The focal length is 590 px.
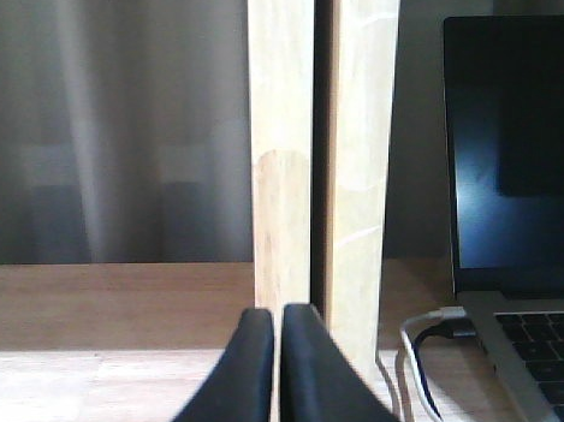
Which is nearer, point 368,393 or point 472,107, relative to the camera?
point 368,393

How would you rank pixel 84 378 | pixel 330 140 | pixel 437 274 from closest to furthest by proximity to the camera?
pixel 330 140, pixel 84 378, pixel 437 274

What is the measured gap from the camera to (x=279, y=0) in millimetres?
154

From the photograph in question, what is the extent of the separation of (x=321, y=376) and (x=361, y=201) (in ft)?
0.343

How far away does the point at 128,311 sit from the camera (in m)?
0.460

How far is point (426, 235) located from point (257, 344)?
483 mm

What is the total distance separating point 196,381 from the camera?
1.266ft

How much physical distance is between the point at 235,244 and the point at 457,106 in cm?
26.1

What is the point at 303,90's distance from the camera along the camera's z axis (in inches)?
6.45

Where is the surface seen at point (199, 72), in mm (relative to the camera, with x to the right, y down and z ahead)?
(-76, -126, 539)

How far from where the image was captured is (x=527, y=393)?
1.157ft

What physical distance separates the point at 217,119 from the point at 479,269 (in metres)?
0.267

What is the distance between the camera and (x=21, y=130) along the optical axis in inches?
21.72

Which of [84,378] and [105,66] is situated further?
[105,66]

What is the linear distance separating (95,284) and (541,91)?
0.384 m

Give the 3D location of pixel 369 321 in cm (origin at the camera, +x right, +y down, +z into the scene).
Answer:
(3.0, 3.8, 20.5)

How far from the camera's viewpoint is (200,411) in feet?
0.250

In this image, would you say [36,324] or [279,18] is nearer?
[279,18]

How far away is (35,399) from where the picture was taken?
1.224 feet

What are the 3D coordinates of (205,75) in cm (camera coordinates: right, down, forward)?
(-7.1, -12.4, 53.9)

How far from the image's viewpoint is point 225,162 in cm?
56.7

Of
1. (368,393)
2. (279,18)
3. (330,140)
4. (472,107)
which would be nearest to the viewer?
(368,393)

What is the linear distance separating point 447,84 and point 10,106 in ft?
1.270
